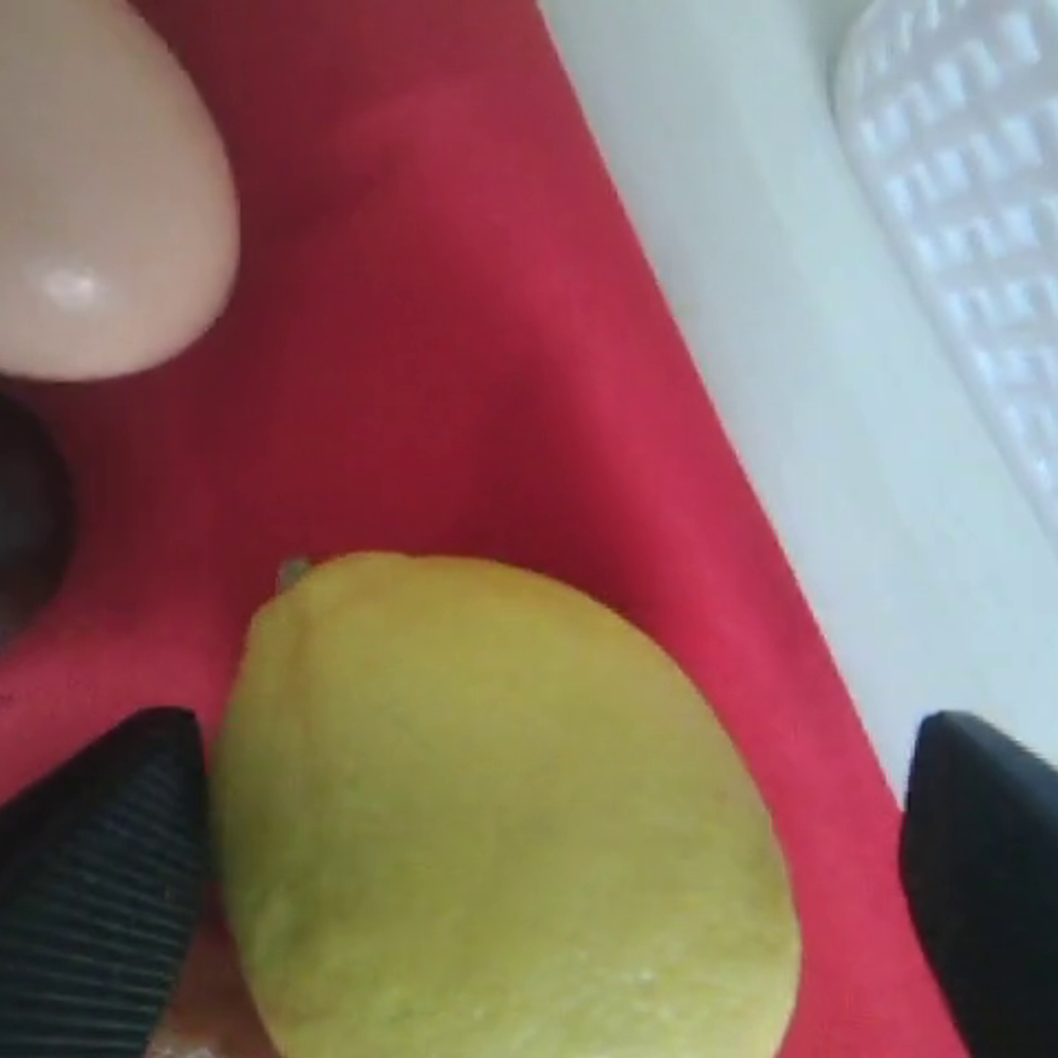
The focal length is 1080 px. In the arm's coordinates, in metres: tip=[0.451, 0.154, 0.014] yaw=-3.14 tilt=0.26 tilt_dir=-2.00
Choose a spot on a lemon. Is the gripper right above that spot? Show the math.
Lemon: at (492, 816)
Where the gripper would land: (567, 790)
Offset right in the image ~ -0.010 m
Offset up in the image ~ 0.006 m (as if seen from straight overhead; perspective puts the point's pixel below the landing spot)
Image right, in the arm's axes = (cos(yaw), sin(yaw)) = (cos(-3.14), sin(-3.14)) = (-1.000, -0.002)
Image up, in the arm's axes = (-sin(yaw), cos(yaw)) = (0.002, -1.000)
Move = offset right * image right + offset up * image up = -0.010 * (-1.000, -0.002) + 0.006 * (0.002, -1.000) = (0.010, -0.006) m
New position = tip + move = (0.451, 0.154) + (0.010, -0.006) = (0.461, 0.148) m
Length of the move = sqrt(0.010**2 + (-0.006)**2) = 0.012 m
Lined up (within 0.02 m)? 0.012 < 0.02, so yes
